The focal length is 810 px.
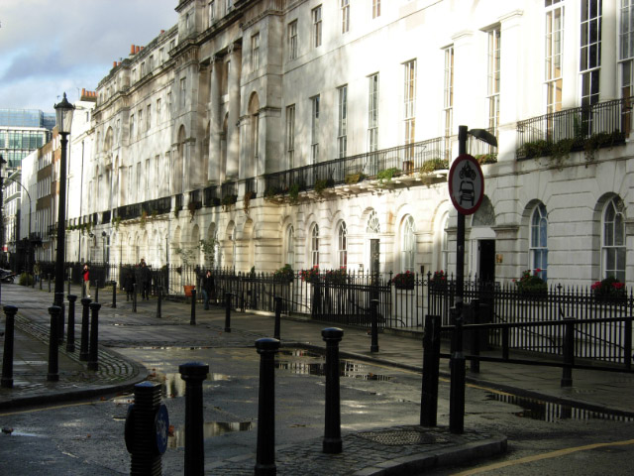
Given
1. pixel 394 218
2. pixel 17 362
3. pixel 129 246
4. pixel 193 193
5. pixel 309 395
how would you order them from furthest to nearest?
pixel 129 246 → pixel 193 193 → pixel 394 218 → pixel 17 362 → pixel 309 395

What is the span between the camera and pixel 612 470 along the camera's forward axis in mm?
6680

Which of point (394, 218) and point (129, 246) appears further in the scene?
point (129, 246)

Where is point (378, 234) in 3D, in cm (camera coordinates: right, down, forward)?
(220, -12, 2877)

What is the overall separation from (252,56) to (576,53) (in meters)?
22.2

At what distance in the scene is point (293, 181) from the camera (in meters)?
35.1

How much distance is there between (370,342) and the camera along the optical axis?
1855 cm

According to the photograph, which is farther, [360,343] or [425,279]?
[425,279]

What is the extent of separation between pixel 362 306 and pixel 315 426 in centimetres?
1560

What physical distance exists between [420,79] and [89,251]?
5400 cm

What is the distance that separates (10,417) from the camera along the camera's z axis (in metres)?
8.89

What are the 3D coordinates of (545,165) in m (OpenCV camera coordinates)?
(5.77, -1.84, 20.45)

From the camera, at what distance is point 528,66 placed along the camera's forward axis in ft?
71.0

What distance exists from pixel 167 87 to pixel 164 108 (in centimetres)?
144

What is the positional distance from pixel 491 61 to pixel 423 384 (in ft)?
57.0

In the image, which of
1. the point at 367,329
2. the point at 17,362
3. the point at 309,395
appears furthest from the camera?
the point at 367,329

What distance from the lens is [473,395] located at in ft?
37.6

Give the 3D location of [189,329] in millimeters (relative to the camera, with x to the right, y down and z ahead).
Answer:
(-3567, 2568, 22672)

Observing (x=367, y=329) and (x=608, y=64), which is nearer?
(x=608, y=64)

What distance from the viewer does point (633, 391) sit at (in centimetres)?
1194

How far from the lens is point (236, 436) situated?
805 cm

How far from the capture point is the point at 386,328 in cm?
2220

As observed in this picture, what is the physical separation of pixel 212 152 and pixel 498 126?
84.4 ft
